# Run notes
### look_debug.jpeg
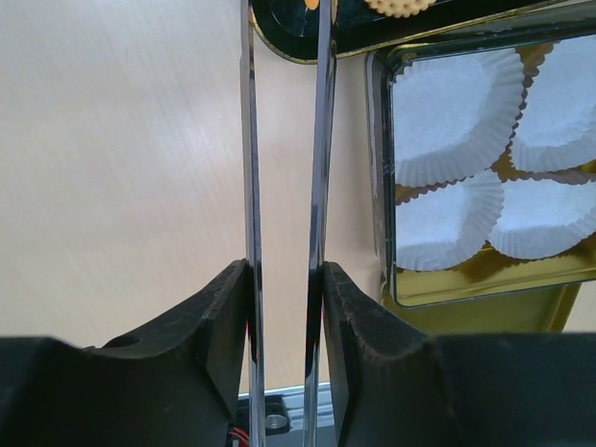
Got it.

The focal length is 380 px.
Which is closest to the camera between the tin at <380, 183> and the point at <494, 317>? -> The tin at <380, 183>
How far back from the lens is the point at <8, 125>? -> 231 millimetres
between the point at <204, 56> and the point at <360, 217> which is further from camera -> The point at <360, 217>
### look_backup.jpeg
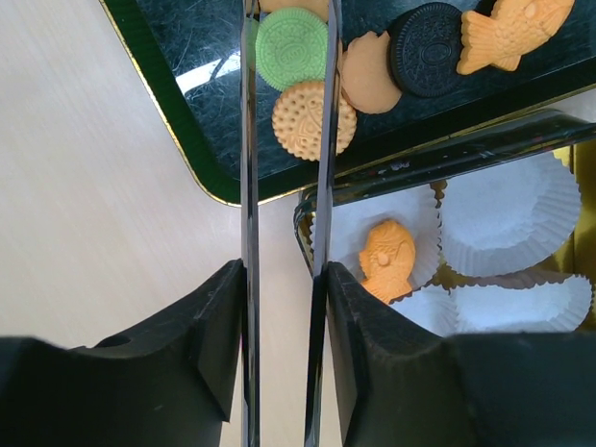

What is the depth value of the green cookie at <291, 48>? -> 198 millimetres
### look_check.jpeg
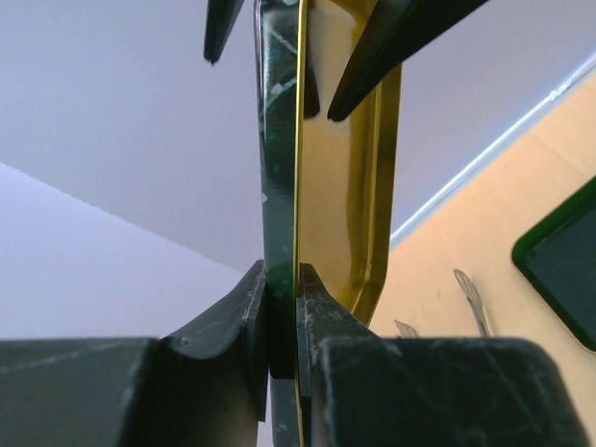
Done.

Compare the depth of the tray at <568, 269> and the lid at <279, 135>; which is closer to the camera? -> The lid
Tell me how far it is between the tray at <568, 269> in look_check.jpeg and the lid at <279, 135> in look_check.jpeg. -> 469 millimetres
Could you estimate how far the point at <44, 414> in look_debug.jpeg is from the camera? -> 35 millimetres
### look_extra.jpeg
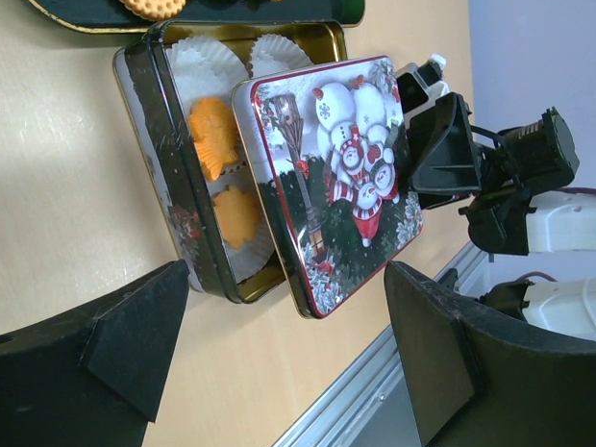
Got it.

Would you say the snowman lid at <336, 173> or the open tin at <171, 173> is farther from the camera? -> The snowman lid
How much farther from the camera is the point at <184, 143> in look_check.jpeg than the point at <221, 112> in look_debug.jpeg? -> 384 millimetres
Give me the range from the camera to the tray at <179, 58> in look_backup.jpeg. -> 219 millimetres
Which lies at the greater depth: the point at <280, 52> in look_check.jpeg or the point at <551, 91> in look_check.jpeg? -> The point at <551, 91> in look_check.jpeg
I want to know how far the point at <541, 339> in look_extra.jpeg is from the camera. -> 71 millimetres
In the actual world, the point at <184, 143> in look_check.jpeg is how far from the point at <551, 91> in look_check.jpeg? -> 589 millimetres
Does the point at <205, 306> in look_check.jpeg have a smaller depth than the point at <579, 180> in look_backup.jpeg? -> No
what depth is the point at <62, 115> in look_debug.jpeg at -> 229 millimetres
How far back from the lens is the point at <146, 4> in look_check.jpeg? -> 493 millimetres
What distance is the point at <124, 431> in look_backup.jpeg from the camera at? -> 55 millimetres
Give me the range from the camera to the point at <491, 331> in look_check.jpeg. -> 480 millimetres
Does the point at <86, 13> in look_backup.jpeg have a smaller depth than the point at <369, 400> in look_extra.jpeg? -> Yes
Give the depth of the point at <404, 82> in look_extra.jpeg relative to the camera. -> 407 millimetres
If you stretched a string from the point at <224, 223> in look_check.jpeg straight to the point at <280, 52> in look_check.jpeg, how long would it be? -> 642 millimetres
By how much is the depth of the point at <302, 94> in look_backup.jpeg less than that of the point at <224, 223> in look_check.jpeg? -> 521 millimetres
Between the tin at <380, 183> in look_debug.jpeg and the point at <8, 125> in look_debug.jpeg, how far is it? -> 232 millimetres
